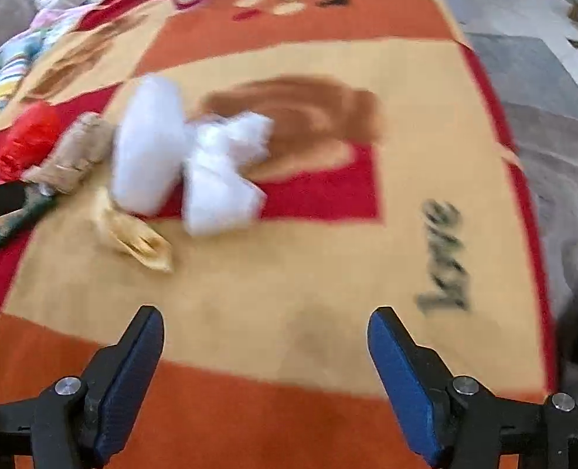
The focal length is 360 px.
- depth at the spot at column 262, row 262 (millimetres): 182
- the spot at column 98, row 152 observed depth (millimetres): 248
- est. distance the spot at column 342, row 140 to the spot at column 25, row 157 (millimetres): 260
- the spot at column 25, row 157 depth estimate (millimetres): 246
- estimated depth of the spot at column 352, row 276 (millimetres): 167
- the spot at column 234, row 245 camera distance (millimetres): 191
